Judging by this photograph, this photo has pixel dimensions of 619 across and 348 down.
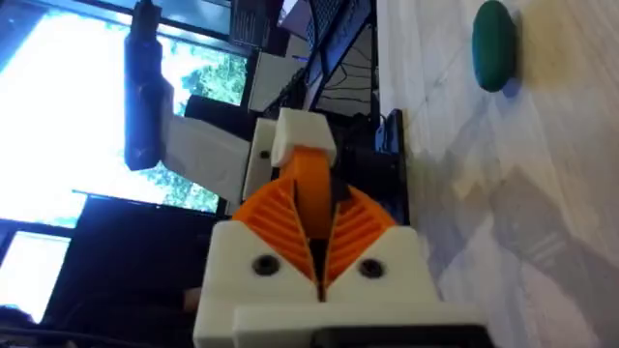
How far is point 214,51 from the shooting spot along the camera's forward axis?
3368mm

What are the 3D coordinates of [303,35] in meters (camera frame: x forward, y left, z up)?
(2.114, 0.062, 0.799)

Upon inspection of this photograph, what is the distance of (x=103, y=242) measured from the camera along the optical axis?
1.694 meters

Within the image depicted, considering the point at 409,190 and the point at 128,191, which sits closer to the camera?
the point at 409,190

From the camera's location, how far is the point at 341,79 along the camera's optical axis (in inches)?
107.41

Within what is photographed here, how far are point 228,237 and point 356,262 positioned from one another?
0.055m

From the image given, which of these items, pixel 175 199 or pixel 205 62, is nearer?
pixel 175 199

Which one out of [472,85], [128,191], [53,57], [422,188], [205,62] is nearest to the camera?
[472,85]

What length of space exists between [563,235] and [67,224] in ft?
8.916

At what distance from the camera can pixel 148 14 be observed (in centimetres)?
29.8

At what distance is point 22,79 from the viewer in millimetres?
2624

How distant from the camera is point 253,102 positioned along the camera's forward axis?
2946 mm

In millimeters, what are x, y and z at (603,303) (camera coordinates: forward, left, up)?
(195, -160, -74)

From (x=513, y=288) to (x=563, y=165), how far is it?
0.308 feet

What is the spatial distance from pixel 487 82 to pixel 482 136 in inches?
2.12

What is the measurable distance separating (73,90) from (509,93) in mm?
3202

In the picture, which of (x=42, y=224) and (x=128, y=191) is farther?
(x=128, y=191)

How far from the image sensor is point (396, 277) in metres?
0.137

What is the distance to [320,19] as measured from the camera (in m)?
1.175

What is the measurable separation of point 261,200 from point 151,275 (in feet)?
5.598

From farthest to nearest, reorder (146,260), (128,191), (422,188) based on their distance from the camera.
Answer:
(128,191)
(146,260)
(422,188)

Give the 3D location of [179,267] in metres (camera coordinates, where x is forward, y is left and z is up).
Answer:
(1.695, 0.643, -0.474)

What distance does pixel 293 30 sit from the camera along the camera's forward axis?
209.5 cm
